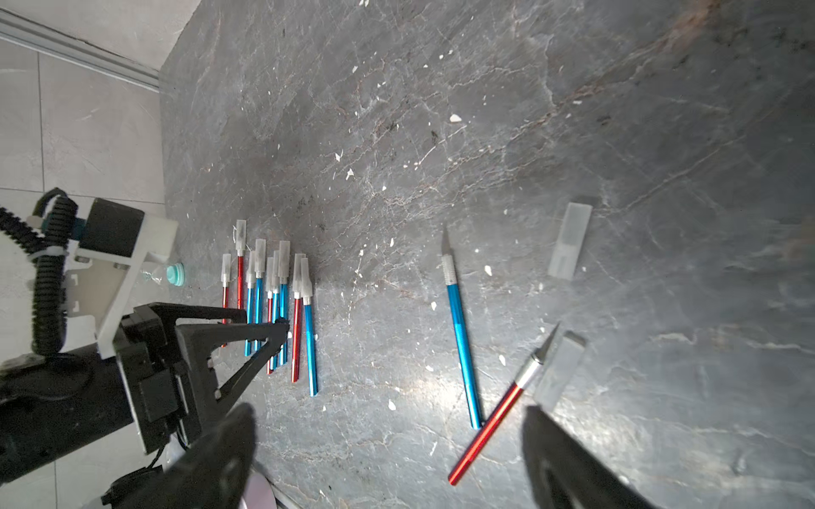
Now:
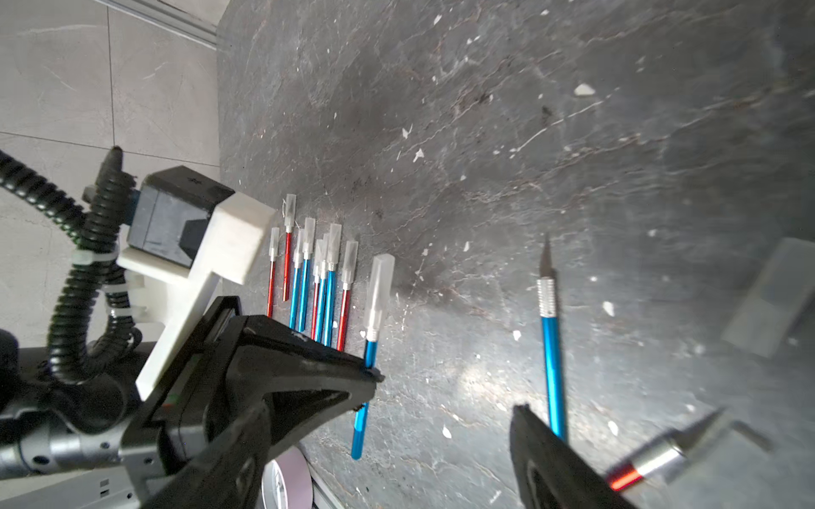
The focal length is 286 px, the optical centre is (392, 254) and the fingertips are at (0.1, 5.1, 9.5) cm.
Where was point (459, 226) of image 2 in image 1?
[385, 227]
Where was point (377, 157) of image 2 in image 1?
[316, 178]
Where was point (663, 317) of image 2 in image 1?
[519, 269]
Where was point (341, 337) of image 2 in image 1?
[296, 344]
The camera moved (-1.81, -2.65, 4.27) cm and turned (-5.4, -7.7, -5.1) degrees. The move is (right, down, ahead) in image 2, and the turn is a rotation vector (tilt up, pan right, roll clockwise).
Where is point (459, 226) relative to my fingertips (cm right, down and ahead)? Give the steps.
In image 1: (385, 227)
Lens distortion: small
Corrected for the turn = (385, 227) rotated by (5.4, 7.7, 5.1) degrees = (427, 200)
Parallax in x = 427 - 459 = -32 px
Pixels from centre = 427 - 392 = 35 px
Depth = (focal length × move right - pixels from centre × move ahead) / parallax = (286 × (-1.81) - 35 × 4.27) / (-32) = (-517.66 - 149.45) / (-32) = -667.11 / (-32) = 20.8 cm
Right of the camera = (x - centre x) × depth / focal length = (459 - 392) × 20.8 / 286 = 4.9 cm
Down from the camera = (y - centre y) × depth / focal length = (226 - 254) × 20.8 / 286 = -2.0 cm
From the fingertips = (right, down, depth) - fingertips = (4.9, -2.0, 20.8) - (0.1, 5.1, 9.5) = (4.8, -7.1, 11.3) cm
Would the fingertips close on that exact spot? no
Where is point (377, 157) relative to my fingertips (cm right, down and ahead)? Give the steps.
In image 1: (316, 178)
Lens distortion: small
Corrected for the turn = (316, 178) rotated by (5.4, 7.7, 5.1) degrees = (362, 146)
Parallax in x = 362 - 377 = -15 px
Pixels from centre = 362 - 392 = -30 px
Depth = (focal length × move right - pixels from centre × move ahead) / parallax = (286 × (-1.81) - (-30) × 4.27) / (-15) = (-517.66 - (-128.1)) / (-15) = -389.56 / (-15) = 26.0 cm
Right of the camera ≈ -1.4 cm
Down from the camera ≈ -8.3 cm
From the fingertips = (right, down, depth) - fingertips = (-1.4, -8.3, 26.0) - (0.1, 5.1, 9.5) = (-1.5, -13.4, 16.5) cm
Would the fingertips close on that exact spot? no
